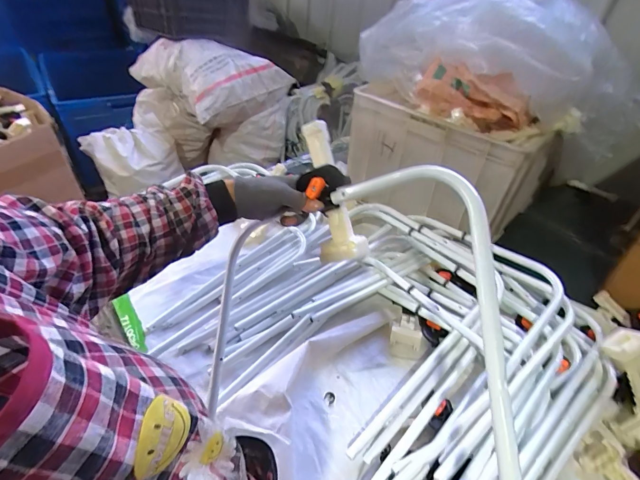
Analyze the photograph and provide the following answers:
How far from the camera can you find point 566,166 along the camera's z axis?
1.049m

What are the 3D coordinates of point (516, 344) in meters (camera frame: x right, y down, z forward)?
(0.359, 0.191, 0.638)

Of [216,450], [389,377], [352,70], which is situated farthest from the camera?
[352,70]

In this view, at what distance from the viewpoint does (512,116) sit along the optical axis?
2.770 ft

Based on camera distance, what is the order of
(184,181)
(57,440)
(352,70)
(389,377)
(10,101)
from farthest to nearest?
1. (352,70)
2. (10,101)
3. (389,377)
4. (184,181)
5. (57,440)

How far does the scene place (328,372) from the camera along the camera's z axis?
67.4 centimetres

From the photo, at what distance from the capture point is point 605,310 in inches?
32.80

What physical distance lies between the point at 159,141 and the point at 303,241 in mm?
964

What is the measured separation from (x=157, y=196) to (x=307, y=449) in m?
0.465

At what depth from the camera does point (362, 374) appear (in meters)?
0.691

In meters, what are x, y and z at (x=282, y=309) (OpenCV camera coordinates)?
(-0.079, 0.147, 0.746)

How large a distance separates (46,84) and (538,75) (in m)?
2.347

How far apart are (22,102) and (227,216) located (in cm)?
125.9

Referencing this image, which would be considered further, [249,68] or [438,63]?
[249,68]

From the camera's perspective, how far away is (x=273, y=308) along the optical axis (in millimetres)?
745

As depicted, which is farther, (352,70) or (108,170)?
(352,70)

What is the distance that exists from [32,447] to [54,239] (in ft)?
0.788

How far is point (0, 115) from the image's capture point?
1209 millimetres

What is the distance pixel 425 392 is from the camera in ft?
2.033

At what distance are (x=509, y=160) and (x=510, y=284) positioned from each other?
0.938 feet

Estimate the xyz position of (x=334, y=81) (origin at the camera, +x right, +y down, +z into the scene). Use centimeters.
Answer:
(7.3, -79.4, 175.6)

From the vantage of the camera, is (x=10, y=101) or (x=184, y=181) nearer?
(x=184, y=181)

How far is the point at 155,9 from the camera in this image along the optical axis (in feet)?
4.749
